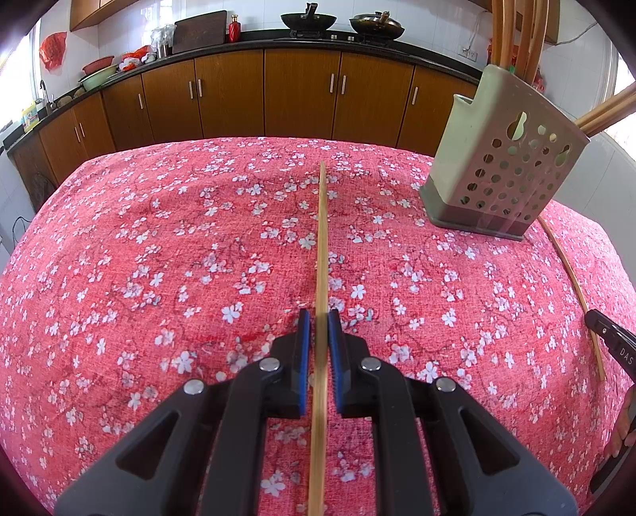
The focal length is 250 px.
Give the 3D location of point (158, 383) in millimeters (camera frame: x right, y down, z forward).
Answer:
(-82, 65, 95)

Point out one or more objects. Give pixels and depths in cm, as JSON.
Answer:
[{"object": "bamboo chopstick", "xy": [323, 237], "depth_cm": 15.3}, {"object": "grey perforated utensil holder", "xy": [505, 167], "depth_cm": 13.7}, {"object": "red floral tablecloth", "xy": [158, 258], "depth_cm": 14.5}]

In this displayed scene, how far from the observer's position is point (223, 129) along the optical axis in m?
1.185

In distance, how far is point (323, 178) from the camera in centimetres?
20.1

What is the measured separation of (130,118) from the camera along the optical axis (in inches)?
40.00

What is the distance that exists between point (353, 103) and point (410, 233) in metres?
1.208

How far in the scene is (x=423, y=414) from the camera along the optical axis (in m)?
0.061

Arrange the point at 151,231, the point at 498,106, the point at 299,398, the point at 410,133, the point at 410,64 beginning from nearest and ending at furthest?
1. the point at 299,398
2. the point at 498,106
3. the point at 151,231
4. the point at 410,64
5. the point at 410,133

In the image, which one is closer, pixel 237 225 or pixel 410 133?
pixel 237 225

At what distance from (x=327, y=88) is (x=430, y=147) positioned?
690 mm

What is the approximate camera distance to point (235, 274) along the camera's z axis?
0.143 meters

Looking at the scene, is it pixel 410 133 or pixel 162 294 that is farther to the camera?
pixel 410 133

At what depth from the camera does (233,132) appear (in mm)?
1206

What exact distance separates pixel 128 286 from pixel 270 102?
1.276 meters

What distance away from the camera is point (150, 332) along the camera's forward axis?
0.112 m

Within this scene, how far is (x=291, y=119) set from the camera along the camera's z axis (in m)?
1.162

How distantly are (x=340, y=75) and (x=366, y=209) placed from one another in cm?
116.7

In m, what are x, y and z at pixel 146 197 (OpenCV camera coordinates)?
(-0.158, -0.057, 0.183)
